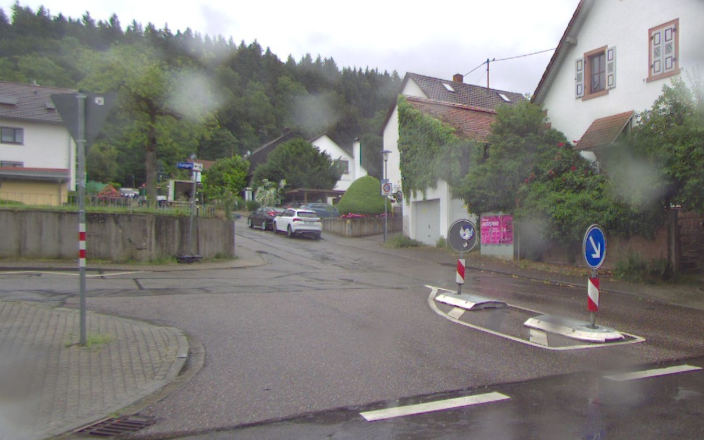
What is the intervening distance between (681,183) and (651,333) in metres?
5.83

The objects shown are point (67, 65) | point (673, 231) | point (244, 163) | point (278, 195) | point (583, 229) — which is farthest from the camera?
point (244, 163)

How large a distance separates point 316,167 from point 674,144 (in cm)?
4098

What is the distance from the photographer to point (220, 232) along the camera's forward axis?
20476mm

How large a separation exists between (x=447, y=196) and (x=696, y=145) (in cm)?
1394

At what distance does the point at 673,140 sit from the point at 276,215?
24125mm

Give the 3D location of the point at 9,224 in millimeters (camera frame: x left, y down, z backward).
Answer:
(8528, 126, -15789)

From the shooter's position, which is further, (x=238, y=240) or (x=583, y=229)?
(x=238, y=240)

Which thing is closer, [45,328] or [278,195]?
[45,328]

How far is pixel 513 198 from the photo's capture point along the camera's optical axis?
19.8m

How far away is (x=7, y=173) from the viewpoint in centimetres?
3926

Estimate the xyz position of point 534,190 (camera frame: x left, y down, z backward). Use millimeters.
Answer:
(-6188, -989, -18751)

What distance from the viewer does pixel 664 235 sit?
49.4 ft

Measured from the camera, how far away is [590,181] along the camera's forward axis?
1746 cm

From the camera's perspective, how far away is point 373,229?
32.3 meters

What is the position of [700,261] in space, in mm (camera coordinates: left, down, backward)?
(-10229, 1151, -15634)

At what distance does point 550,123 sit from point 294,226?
49.5ft

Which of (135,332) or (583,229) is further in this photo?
(583,229)

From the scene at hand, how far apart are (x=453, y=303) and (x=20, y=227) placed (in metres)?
11.5

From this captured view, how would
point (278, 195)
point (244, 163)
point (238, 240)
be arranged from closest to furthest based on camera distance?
point (238, 240) → point (278, 195) → point (244, 163)

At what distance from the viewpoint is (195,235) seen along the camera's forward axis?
62.3 ft

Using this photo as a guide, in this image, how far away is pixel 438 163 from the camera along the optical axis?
83.0 ft

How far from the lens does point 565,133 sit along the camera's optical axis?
2076 centimetres
